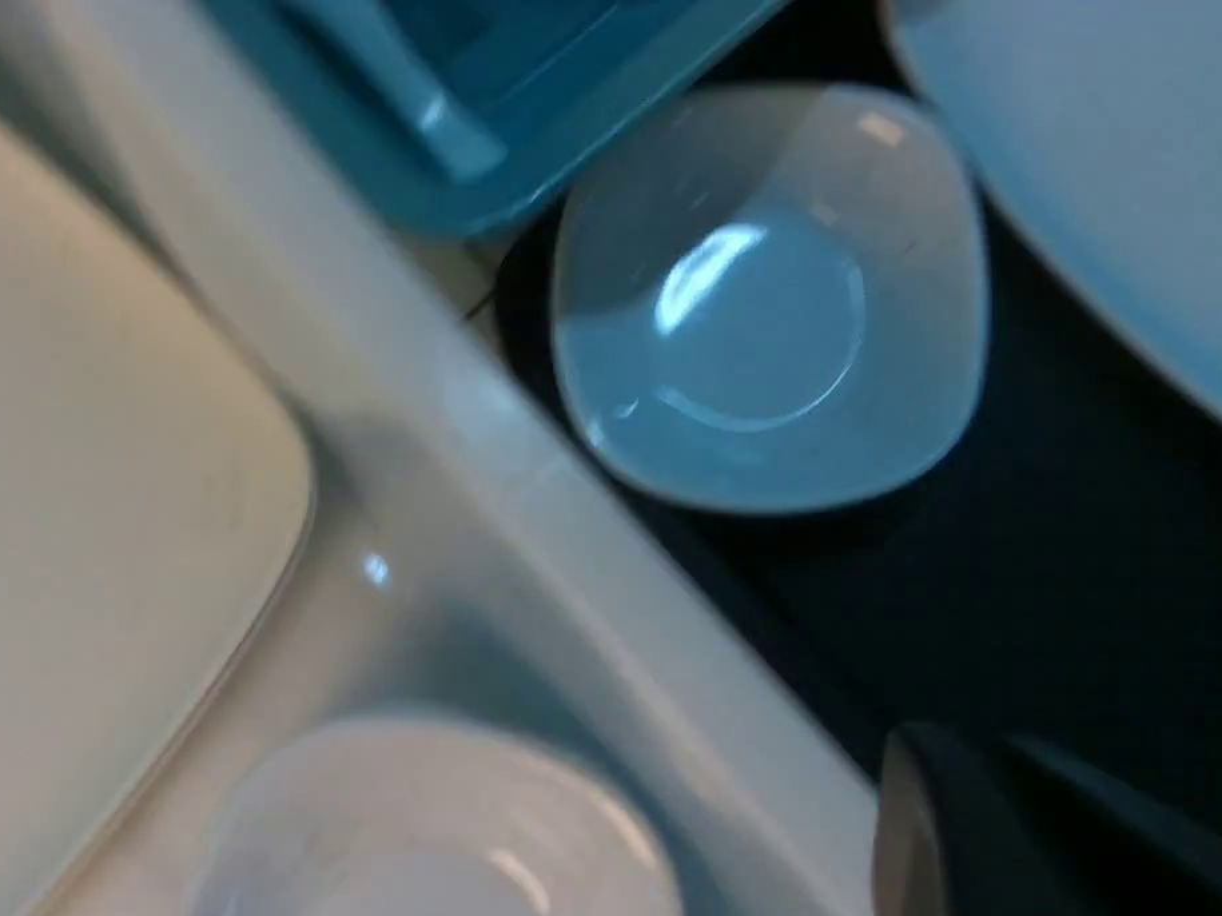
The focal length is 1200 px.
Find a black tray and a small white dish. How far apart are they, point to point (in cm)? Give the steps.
Black tray: pixel (1099, 596), depth: about 36.3 cm
Small white dish: pixel (422, 845), depth: about 31.0 cm
Offset across the image: about 20.7 cm
Depth offset = 36.3 - 31.0 = 5.3 cm
Distance = sqrt(offset across the image^2 + depth offset^2) = sqrt(20.7^2 + 5.3^2) = 21.4 cm
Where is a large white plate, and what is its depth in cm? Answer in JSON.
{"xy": [1165, 122], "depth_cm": 38.8}
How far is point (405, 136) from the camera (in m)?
0.389
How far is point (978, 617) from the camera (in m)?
0.363
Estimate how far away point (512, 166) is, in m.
0.295
